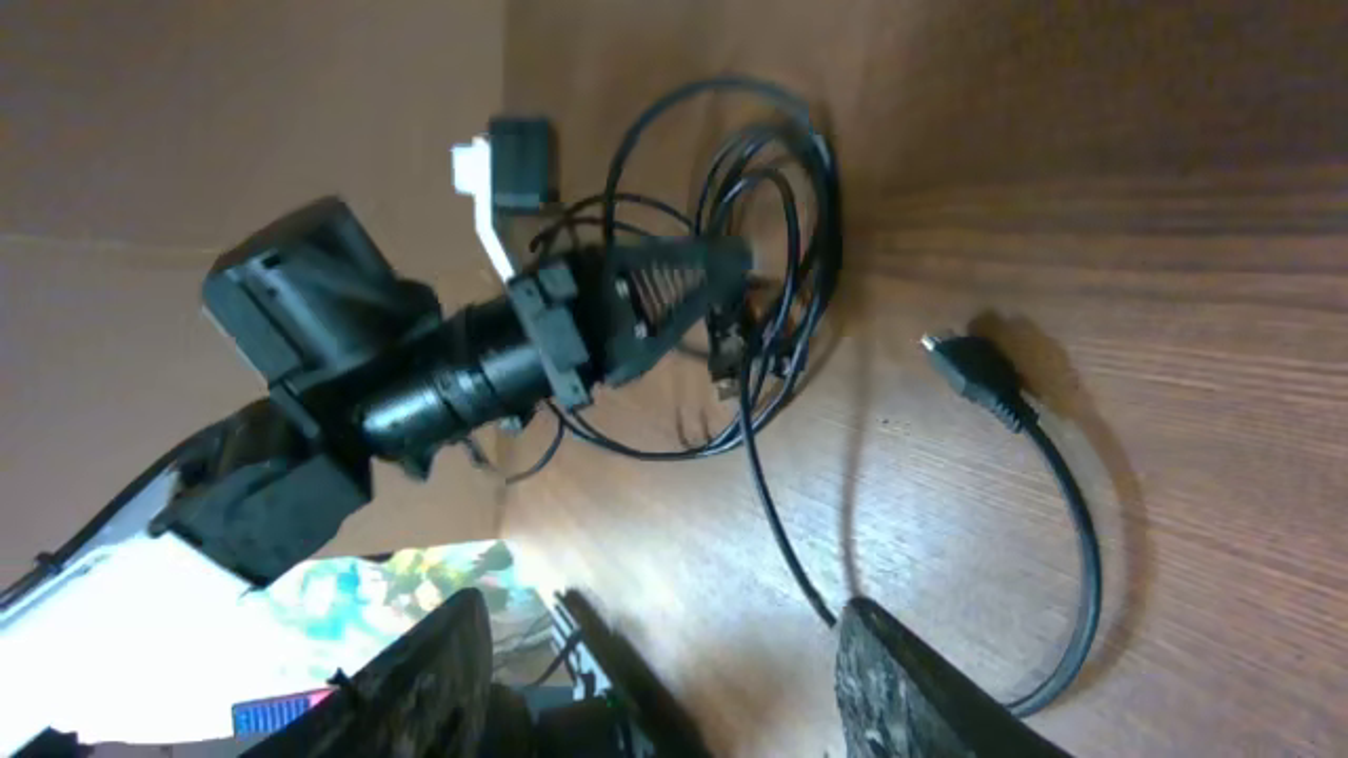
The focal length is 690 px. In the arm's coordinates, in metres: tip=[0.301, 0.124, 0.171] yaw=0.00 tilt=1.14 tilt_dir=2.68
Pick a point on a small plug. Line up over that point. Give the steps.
Small plug: pixel (965, 358)
Going straight down, the gripper lands at: (1290, 506)
Error right in the image: about -0.095 m
Error up in the image: about 0.040 m
Image right, in the arm's axes = (cos(yaw), sin(yaw)) = (cos(0.00), sin(0.00)) = (1.000, 0.000)
Image up, in the arm's axes = (-sin(yaw), cos(yaw)) = (0.000, 1.000)
Move = error right * image right + error up * image up = -0.095 * (1.000, 0.000) + 0.040 * (0.000, 1.000) = (-0.095, 0.040) m
Target = tip + move = (0.301, 0.124) + (-0.095, 0.040) = (0.206, 0.164) m
Distance to move = sqrt((-0.095)^2 + 0.040^2) = 0.103 m
Lined up before moving (within 0.02 m)? 0.103 >= 0.02, so no
